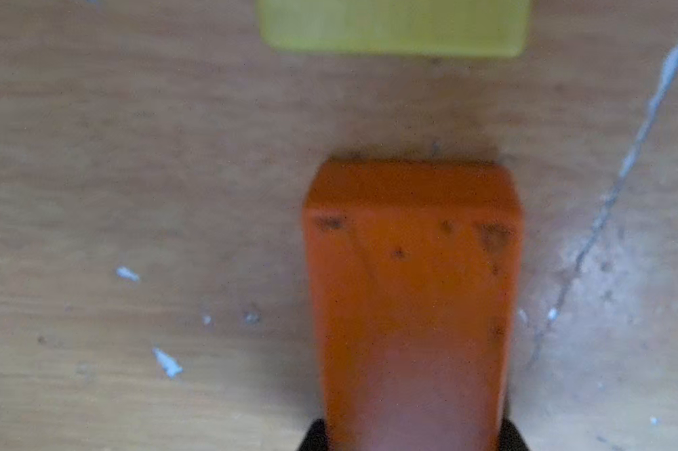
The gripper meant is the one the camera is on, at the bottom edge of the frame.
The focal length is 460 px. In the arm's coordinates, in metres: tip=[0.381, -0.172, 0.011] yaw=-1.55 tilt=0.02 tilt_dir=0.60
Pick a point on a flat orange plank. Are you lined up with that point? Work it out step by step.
Flat orange plank: at (411, 282)
Going straight down, the gripper lands at: (405, 443)
Gap right in the image ≈ 0.002 m
Gap up in the image ≈ 0.049 m
Image right, in the arm's axes = (cos(yaw), sin(yaw)) = (cos(-1.55), sin(-1.55)) = (0.021, -1.000)
Image up, in the arm's axes = (-sin(yaw), cos(yaw)) = (1.000, 0.021)
Move = gap right × image right + gap up × image up = 0.002 × (0.021, -1.000) + 0.049 × (1.000, 0.021) = (0.049, -0.001) m
Target = tip + move = (0.381, -0.172) + (0.049, -0.001) = (0.430, -0.173) m
Distance to move = √(0.049² + (-0.001)²) = 0.049 m
Lined up (within 0.02 m)? 0.049 ≥ 0.02, so no
